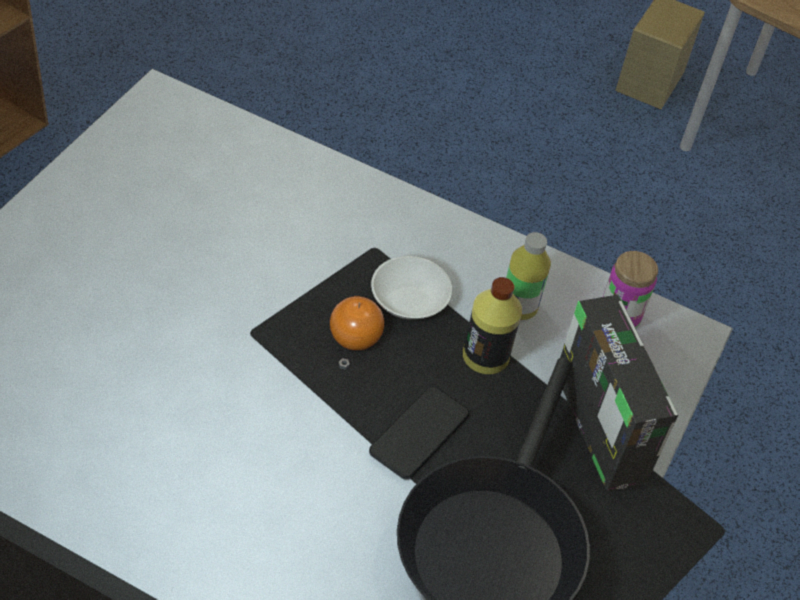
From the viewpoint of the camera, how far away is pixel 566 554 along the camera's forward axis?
1.60 m

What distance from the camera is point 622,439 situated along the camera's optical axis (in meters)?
1.60

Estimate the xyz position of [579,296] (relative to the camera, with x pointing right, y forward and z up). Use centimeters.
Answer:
(26.7, 189.4, 0.5)

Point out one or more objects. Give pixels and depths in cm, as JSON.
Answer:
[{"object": "box", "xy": [616, 393], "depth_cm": 159.8}, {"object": "bottle", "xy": [530, 273], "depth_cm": 177.6}]

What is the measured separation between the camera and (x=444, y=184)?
296.7cm

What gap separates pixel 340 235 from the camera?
1.93 metres

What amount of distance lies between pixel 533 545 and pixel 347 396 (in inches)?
12.80

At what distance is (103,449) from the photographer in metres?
1.65

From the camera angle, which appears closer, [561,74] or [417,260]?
[417,260]

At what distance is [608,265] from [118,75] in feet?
4.17

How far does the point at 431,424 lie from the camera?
1.71m

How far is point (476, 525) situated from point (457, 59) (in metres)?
1.87

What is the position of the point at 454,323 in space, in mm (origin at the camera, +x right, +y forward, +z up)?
(79, 1836, -34)

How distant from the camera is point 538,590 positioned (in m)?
1.57

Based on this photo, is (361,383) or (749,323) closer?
(361,383)

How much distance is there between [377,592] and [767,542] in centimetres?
114.7

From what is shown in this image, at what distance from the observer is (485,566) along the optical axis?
1.59 m
